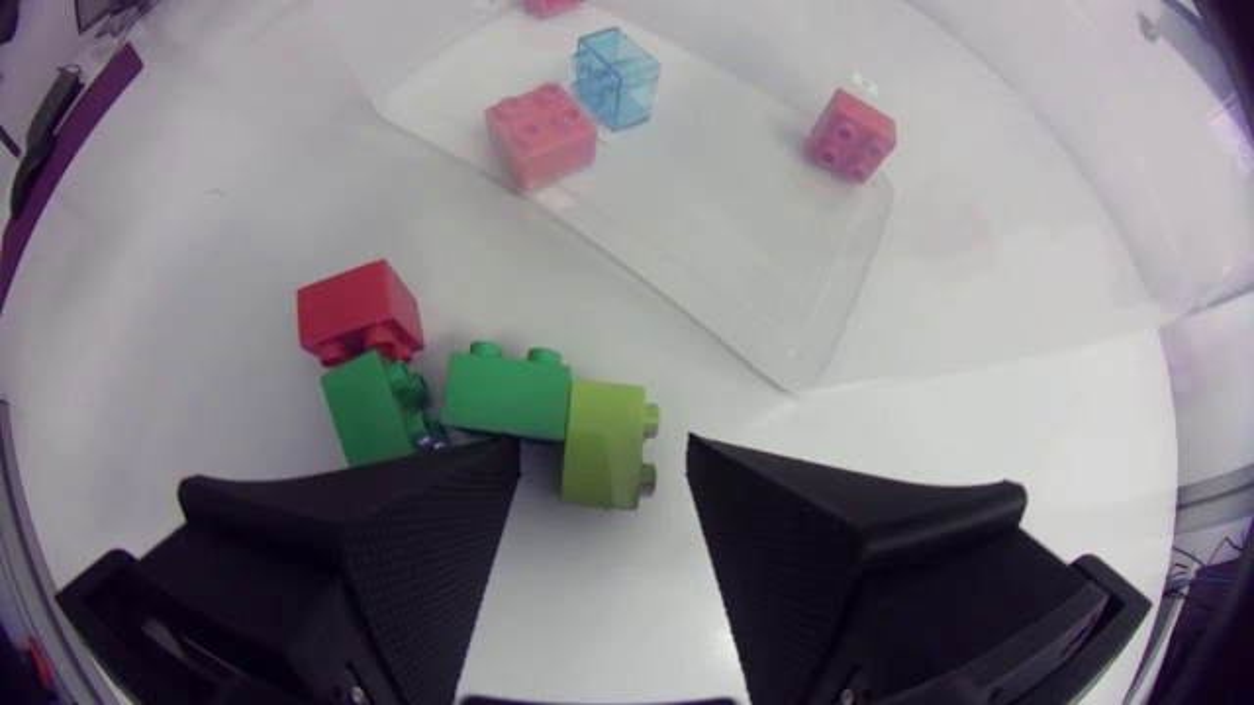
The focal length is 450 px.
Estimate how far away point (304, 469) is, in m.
0.122
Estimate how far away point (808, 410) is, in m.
0.146
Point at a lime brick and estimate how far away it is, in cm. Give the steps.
Location: (606, 441)
Endpoints: (604, 508), (616, 383)
Apparent size = √((616 - 604)² + (508 - 383)²) = 126 px
True size ≈ 3.1 cm
Distance from the camera = focal length × true size / apparent size = 450 × 3.1 / 126 = 11.1 cm
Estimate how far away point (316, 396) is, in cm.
13.0
